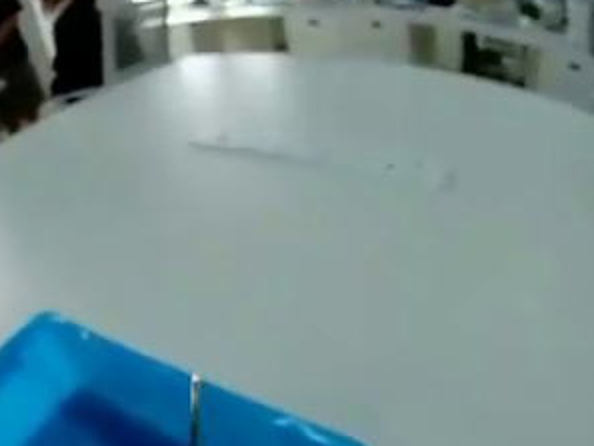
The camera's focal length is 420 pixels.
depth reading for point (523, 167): 44.1 cm
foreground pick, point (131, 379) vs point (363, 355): point (131, 379)
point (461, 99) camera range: 66.1 cm
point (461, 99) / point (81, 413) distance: 69.4 cm
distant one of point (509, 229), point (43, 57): point (43, 57)
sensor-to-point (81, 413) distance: 17.9 cm
